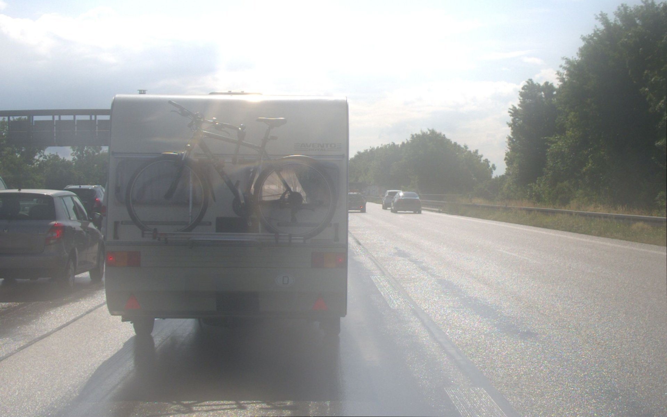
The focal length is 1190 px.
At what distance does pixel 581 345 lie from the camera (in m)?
11.7

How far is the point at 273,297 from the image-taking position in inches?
406

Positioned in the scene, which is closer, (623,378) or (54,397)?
(54,397)

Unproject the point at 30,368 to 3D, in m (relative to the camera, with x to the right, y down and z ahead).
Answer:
(-2.57, 1.39, 10.16)

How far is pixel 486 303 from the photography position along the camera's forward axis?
16.0m

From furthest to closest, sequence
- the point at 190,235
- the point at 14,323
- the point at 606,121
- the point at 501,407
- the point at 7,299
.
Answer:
the point at 606,121 > the point at 7,299 > the point at 14,323 > the point at 190,235 > the point at 501,407

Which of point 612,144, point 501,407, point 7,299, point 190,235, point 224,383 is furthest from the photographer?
point 612,144

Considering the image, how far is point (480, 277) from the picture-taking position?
67.2 ft

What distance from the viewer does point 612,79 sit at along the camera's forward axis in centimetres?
5292

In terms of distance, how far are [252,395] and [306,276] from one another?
5.78 feet

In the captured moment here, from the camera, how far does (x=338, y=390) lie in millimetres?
10362

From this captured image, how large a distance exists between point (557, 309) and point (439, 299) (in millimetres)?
1717

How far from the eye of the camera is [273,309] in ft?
34.0

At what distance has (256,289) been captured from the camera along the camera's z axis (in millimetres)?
10347

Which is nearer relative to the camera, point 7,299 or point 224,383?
point 224,383

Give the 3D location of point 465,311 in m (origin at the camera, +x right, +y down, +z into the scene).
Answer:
(1.67, 1.32, 14.79)

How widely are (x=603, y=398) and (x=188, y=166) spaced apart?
3.88 metres

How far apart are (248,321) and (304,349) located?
0.57 m

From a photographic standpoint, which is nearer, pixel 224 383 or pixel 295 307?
pixel 224 383

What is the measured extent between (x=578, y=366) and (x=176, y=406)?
12.3 ft

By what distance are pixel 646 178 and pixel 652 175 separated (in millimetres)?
333

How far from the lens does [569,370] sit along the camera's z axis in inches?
391

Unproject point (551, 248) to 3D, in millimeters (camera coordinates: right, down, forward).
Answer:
(5666, 1144, 30657)
